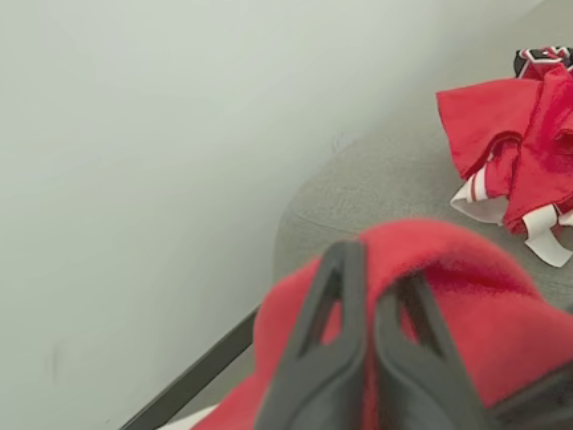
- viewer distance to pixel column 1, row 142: 0.71 meters
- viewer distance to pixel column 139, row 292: 0.85 meters
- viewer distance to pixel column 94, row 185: 0.78 meters
